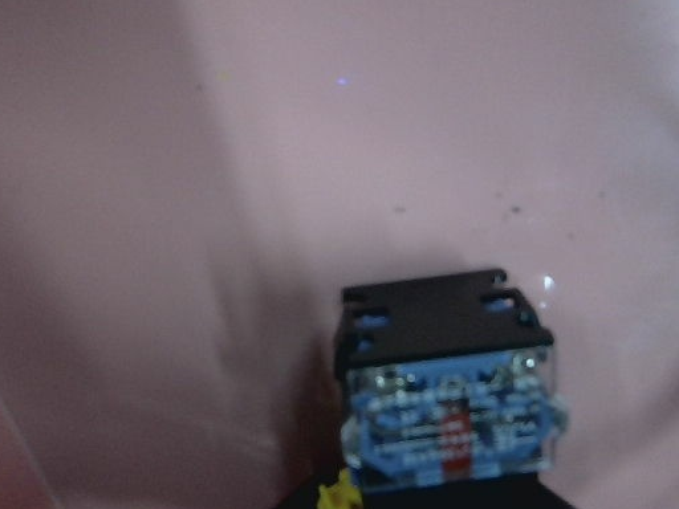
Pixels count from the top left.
1. Tell me how far it is between the point at <24, 489> and the point at <373, 282>. (Unit: centimeters)
8.6
2. If I'm looking through this camera, how far away is the point at <373, 282>, in centimeters?
11.7
3. Report the point-to-point distance between the point at <121, 155> and the point at <487, 1>. (Unit: centimeters)
6.5
4. depth of the point at <487, 1>
(Unit: centimeters)
9.7
5. Checking: how far is the point at <121, 155> from my camera right now, in centimeters?
10.6
